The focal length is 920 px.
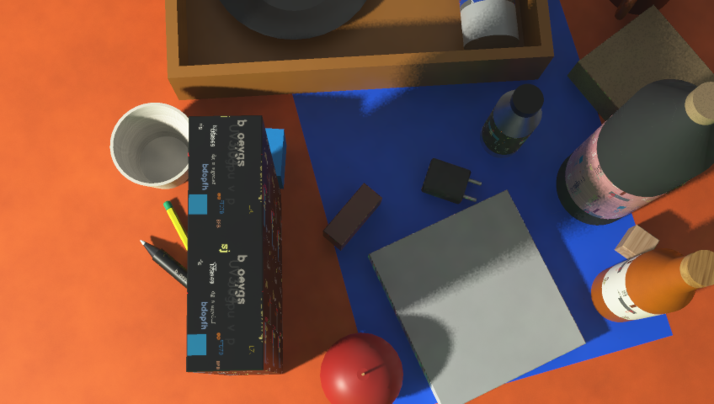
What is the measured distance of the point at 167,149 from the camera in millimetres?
998

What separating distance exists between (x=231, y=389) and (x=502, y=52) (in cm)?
44.9

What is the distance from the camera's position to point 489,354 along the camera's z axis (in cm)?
94.9

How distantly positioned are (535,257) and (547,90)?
19.4cm

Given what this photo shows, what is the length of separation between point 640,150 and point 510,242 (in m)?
0.233

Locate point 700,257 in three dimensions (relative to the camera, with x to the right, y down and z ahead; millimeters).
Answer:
(285, 46, 763)

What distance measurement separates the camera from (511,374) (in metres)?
0.946

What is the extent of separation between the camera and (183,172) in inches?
36.28

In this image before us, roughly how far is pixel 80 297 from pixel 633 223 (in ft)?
1.964

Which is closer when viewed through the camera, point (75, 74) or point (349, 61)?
point (349, 61)

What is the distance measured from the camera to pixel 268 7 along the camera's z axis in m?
1.029

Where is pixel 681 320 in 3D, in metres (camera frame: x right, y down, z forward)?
(0.347, 0.127, 0.985)

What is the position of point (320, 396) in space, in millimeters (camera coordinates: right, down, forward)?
(-38, 203, 957)

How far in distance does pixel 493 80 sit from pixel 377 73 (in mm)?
140

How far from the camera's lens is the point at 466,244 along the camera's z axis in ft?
3.184

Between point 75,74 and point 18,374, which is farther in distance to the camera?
point 75,74

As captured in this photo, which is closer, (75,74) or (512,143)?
(512,143)

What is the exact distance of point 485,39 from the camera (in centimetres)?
98.4

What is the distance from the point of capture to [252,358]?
0.662 meters

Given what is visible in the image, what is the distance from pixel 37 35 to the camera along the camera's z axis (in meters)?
1.023
